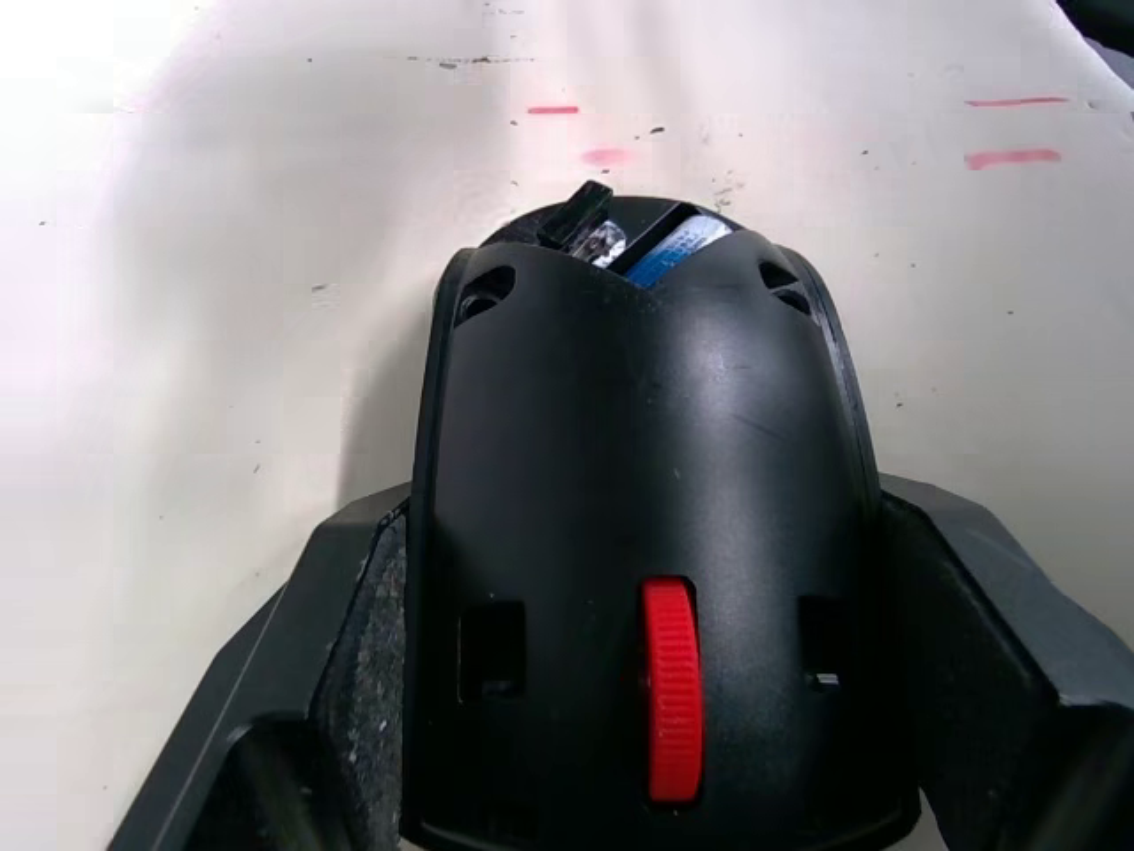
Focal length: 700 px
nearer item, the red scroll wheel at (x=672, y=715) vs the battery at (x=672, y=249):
red scroll wheel
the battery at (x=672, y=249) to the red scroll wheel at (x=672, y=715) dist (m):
0.067
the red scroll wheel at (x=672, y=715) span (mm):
22
